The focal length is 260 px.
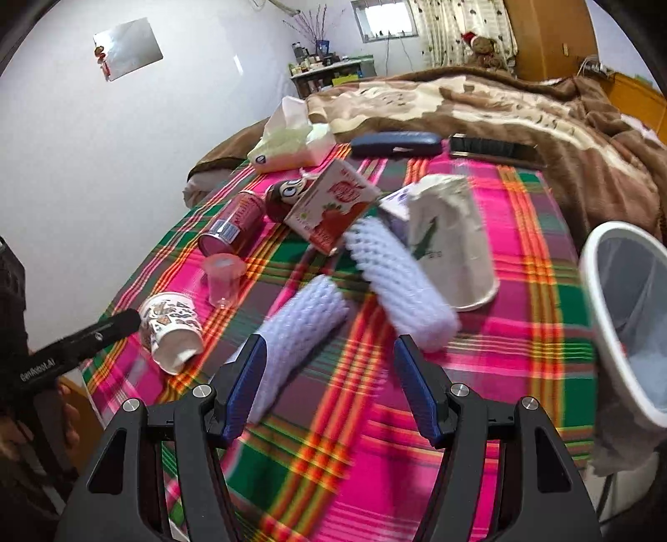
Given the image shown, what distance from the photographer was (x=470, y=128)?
0.443 meters

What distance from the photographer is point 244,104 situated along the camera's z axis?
157.4cm

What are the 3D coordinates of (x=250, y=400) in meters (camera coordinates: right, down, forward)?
(-0.029, 0.048, 0.089)

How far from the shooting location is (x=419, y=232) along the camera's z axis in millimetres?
170

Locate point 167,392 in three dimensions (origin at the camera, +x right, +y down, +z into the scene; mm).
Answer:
(-142, 104, 182)

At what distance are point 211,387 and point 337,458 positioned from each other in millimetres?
95

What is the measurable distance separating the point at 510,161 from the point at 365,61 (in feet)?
8.002

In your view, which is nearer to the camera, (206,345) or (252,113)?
(206,345)

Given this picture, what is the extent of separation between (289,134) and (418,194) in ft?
1.102

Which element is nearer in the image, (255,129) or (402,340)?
(402,340)

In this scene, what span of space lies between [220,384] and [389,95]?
1.275m

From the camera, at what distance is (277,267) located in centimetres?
25.5

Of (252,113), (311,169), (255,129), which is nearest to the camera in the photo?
(311,169)

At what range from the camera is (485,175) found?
26.9 cm

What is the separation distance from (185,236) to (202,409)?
1.246 ft

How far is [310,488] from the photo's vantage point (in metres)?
0.112

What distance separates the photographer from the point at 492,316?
15.4cm

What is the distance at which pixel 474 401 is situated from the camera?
0.216ft

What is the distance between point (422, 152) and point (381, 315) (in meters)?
0.276

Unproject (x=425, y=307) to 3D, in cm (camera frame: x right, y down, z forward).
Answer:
(5.6, 1.7, 13.6)

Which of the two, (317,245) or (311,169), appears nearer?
(317,245)

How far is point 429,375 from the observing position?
83mm

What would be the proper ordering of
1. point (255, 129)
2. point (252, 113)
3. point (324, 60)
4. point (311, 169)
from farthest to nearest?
point (324, 60)
point (252, 113)
point (255, 129)
point (311, 169)
